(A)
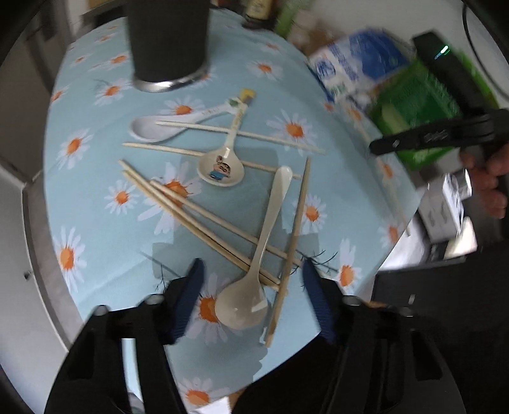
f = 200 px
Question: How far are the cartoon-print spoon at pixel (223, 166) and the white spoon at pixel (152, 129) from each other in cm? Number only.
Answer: 8.6

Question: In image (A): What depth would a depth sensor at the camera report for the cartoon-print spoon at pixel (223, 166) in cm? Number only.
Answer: 17.7

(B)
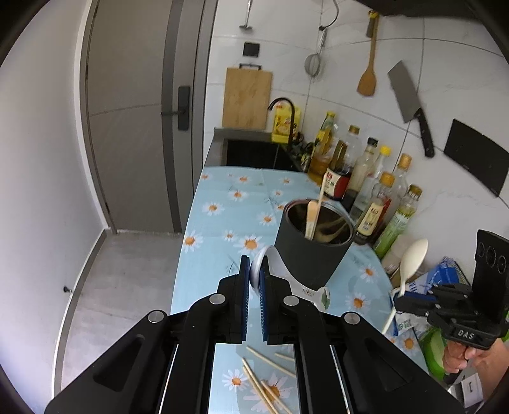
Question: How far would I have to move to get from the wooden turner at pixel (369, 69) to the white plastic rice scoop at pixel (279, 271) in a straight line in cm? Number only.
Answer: 72.1

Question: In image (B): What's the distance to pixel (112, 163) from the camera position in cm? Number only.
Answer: 111.0

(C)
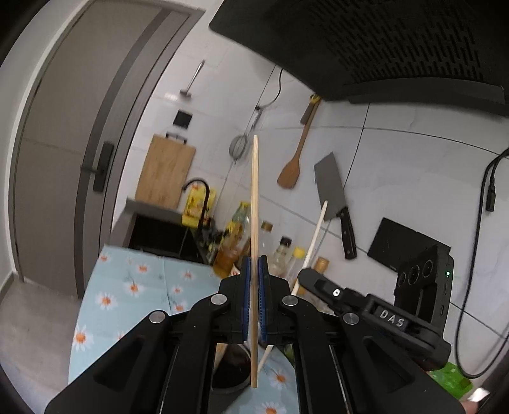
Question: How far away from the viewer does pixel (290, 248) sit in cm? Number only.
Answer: 57.5

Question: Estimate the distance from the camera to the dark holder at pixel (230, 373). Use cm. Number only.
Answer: 20.3

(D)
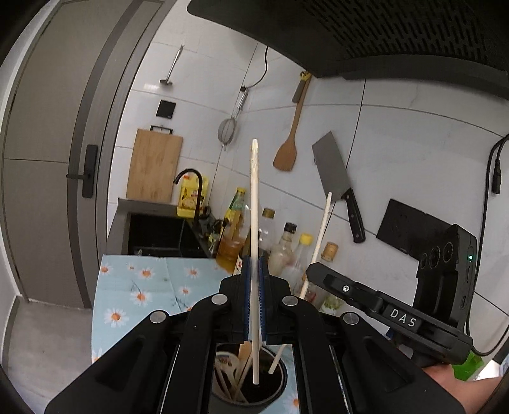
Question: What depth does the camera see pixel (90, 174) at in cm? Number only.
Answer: 73.5

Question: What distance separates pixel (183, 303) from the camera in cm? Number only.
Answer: 44.6

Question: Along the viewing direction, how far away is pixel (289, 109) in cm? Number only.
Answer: 62.7

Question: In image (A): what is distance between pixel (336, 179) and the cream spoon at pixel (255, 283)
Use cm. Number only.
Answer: 14.7

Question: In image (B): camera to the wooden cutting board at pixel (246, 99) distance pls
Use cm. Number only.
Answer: 98.0

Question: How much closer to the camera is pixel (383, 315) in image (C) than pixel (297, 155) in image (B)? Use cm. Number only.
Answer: 82.6

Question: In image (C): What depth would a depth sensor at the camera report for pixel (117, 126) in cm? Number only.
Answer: 78.9

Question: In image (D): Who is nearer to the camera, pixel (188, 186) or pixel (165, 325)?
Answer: pixel (165, 325)

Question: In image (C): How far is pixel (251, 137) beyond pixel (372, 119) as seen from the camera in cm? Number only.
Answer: 59.7

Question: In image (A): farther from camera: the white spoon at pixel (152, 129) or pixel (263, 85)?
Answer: pixel (263, 85)

